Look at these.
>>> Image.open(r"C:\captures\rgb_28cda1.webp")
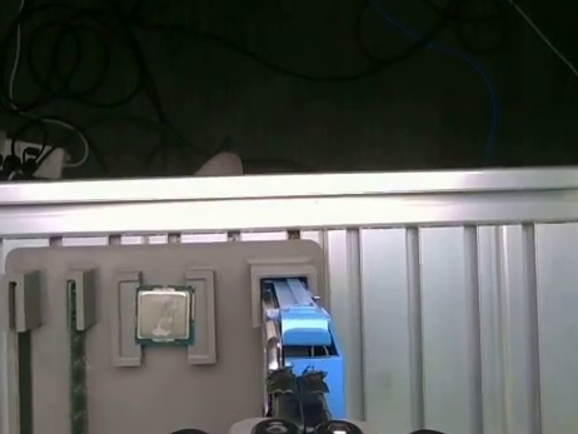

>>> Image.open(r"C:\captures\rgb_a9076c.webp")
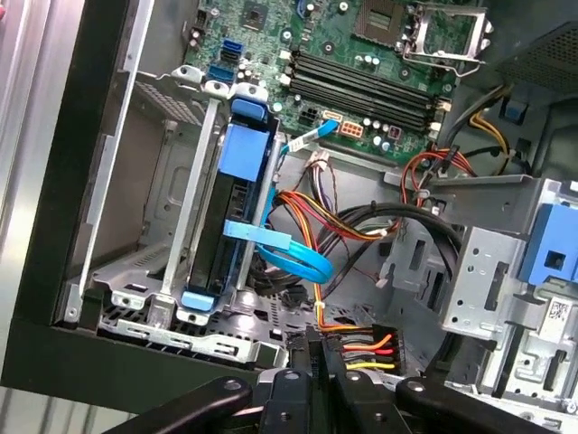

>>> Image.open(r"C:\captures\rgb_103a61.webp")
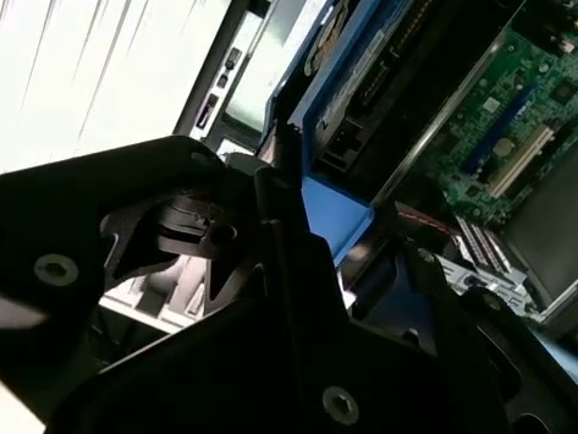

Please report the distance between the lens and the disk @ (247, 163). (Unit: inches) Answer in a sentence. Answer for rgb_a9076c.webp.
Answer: I'd say 7.6 in.
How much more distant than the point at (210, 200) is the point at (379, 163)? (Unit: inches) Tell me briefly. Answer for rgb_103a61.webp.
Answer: Around 1.2 in deeper.
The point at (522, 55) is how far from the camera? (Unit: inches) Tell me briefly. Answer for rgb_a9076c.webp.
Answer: Depth: 11.0 in.
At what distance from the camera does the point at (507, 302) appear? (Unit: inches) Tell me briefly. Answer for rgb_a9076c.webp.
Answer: Roughly 8.1 in.
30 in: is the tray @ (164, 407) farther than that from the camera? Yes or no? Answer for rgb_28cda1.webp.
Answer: No
